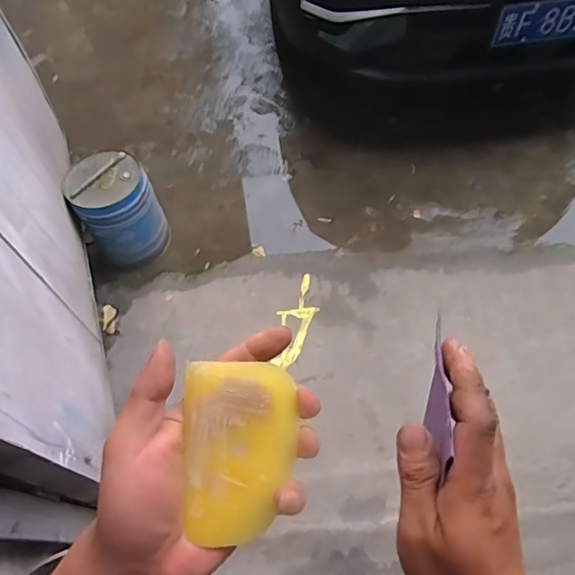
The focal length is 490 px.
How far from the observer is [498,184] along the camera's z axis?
77.65 inches

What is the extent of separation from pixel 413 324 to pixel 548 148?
1088 mm

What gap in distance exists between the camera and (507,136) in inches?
81.70

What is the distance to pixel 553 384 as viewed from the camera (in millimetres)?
1345

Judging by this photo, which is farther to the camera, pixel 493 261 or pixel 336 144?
pixel 336 144

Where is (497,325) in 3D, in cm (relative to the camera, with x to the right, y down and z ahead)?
(66.9, 12.2, 155.4)

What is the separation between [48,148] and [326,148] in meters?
1.081

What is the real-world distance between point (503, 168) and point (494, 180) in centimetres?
8.0

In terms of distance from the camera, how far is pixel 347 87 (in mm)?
2033

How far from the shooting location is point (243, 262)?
180.8 cm

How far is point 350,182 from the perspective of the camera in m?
1.997

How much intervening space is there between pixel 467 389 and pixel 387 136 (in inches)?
76.24

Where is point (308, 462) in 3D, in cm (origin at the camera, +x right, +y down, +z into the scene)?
(5.4, 46.0, 128.4)

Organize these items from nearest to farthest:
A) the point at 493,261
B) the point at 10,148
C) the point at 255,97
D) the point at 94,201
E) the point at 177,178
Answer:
the point at 10,148 → the point at 94,201 → the point at 493,261 → the point at 177,178 → the point at 255,97

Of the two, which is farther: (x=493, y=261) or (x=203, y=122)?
(x=203, y=122)

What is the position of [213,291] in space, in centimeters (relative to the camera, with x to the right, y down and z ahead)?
(-25.9, 1.3, 171.0)

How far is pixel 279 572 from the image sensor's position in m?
1.165

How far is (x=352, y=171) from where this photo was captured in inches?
79.62

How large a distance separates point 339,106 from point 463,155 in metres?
0.558

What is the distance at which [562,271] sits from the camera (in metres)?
1.711

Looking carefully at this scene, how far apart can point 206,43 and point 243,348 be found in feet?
8.563

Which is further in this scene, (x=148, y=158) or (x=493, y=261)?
(x=148, y=158)

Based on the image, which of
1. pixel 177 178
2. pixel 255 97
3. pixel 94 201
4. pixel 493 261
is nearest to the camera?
pixel 94 201
